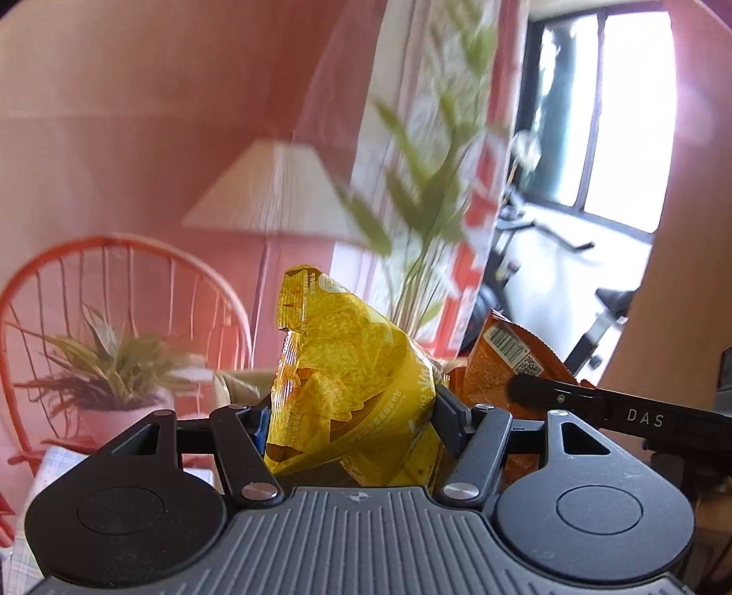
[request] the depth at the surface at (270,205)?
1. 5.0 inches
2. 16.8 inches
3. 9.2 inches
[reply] 2
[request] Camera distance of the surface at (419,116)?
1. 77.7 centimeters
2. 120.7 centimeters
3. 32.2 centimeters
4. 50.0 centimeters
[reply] 4
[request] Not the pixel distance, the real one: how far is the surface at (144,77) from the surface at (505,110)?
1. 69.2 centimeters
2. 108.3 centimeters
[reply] 1
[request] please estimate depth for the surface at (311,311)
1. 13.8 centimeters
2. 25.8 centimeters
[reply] 1
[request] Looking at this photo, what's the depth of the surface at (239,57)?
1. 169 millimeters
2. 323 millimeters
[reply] 2
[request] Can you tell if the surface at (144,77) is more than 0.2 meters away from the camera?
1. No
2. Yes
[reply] 2
